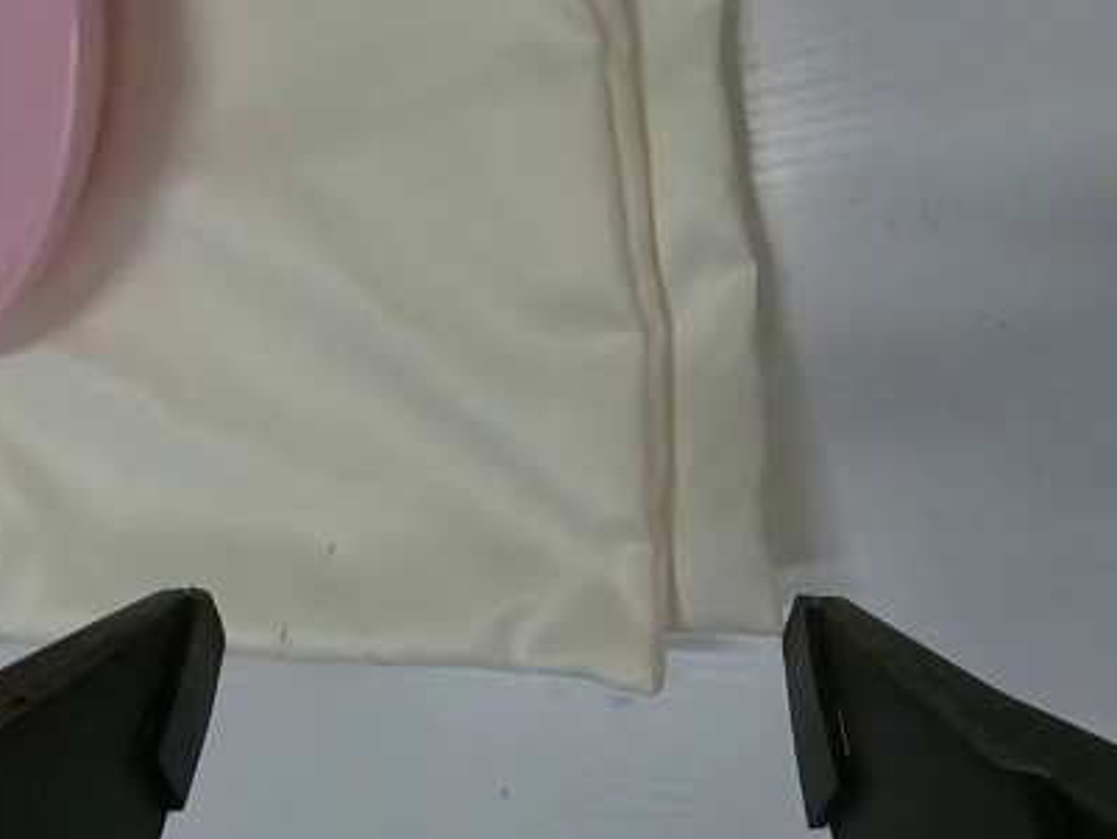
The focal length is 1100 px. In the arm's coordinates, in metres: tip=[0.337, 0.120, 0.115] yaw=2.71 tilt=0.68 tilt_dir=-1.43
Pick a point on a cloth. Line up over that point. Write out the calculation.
Cloth: at (383, 360)
Going straight down, the gripper lands at: (696, 442)
Offset right in the picture: about -0.076 m
Offset up in the picture: about 0.011 m
Picture right, in the arm's axes = (cos(yaw), sin(yaw)) = (cos(2.71), sin(2.71)) = (-0.908, 0.418)
Picture up, in the arm's axes = (-sin(yaw), cos(yaw)) = (-0.418, -0.908)
Move = offset right * picture right + offset up * picture up = -0.076 * (-0.908, 0.418) + 0.011 * (-0.418, -0.908) = (0.064, -0.042) m
Goal = tip + move = (0.337, 0.120) + (0.064, -0.042) = (0.401, 0.078) m
Distance to move = sqrt(0.064^2 + (-0.042)^2) = 0.077 m
Already lined up (within 0.02 m)? 0.077 >= 0.02, so no
